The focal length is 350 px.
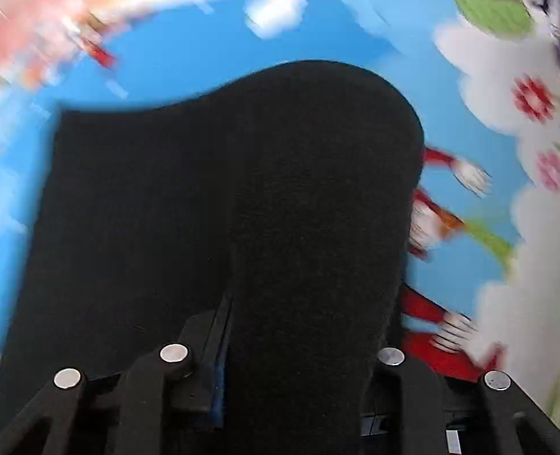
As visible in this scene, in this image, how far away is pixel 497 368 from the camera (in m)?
0.157

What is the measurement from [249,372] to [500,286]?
0.160 metres

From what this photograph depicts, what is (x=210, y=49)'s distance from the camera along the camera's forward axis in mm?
327

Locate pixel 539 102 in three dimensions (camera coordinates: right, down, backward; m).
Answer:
(0.195, -0.089, -0.200)

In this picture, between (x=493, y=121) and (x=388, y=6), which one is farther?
(x=388, y=6)

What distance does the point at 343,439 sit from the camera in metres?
0.075

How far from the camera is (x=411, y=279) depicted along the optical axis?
19.2cm

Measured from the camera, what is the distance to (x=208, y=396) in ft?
0.234

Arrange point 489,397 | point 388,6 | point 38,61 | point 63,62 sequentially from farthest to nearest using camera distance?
point 38,61 > point 63,62 > point 388,6 > point 489,397

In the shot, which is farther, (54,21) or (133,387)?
(54,21)

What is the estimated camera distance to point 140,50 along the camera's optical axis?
0.374m

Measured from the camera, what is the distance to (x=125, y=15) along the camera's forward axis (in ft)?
1.448

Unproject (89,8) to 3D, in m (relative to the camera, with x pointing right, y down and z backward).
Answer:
(-0.417, -0.462, -0.574)

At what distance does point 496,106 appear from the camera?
0.211m

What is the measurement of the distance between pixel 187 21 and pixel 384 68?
259 mm

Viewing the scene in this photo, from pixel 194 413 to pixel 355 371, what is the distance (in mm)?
41

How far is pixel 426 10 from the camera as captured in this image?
26.2cm

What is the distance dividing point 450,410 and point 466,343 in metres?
0.124

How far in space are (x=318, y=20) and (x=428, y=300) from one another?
268 mm

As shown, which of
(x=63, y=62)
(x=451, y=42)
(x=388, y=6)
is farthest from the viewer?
(x=63, y=62)

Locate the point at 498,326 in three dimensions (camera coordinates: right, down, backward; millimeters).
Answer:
(122, 58, -166)

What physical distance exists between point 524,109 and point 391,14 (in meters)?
0.153
